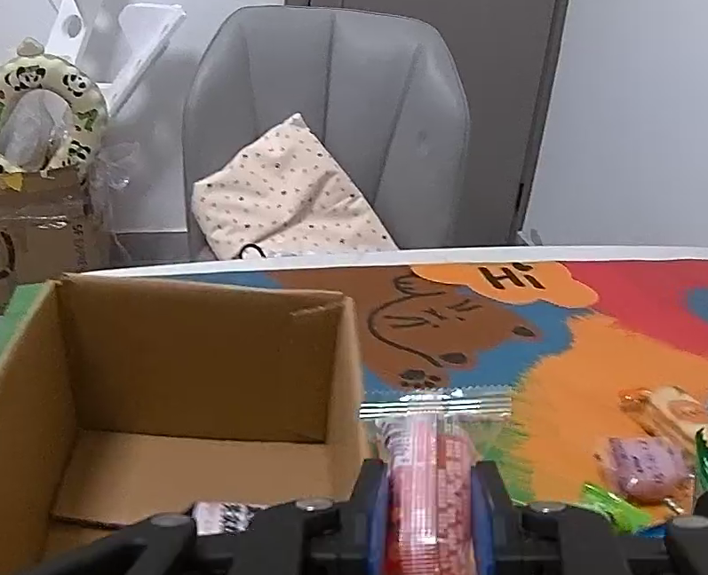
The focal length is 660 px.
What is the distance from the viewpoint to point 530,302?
553 millimetres

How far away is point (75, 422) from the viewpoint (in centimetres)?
34.8

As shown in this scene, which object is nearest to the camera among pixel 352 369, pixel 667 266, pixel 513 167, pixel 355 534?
pixel 355 534

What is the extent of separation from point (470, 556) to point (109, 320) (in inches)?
9.96

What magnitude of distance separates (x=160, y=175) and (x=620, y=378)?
1.748 m

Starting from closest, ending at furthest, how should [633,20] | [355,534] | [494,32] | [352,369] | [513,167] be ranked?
[355,534], [352,369], [633,20], [494,32], [513,167]

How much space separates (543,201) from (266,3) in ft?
3.614

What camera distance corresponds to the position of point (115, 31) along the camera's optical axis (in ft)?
5.549

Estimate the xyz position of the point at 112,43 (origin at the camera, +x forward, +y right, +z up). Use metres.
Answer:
(1.692, -0.692, 0.684)

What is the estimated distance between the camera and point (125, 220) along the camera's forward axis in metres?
1.996

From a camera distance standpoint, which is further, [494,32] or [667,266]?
[494,32]

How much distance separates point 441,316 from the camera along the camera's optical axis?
1.709 ft

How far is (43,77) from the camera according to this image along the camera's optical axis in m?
1.422

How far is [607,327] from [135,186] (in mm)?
1715

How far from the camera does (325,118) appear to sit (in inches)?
44.36

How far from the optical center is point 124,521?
0.994 ft

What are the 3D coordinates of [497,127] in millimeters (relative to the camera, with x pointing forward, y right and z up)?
(2117, 468, 536)

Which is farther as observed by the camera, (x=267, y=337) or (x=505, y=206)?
(x=505, y=206)

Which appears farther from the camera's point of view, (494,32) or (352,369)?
(494,32)

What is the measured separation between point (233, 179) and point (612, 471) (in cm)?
81.1

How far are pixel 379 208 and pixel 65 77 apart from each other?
0.887 metres

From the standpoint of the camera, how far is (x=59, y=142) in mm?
1571

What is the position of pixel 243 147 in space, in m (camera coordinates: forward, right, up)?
(1.066, -0.184, 0.230)
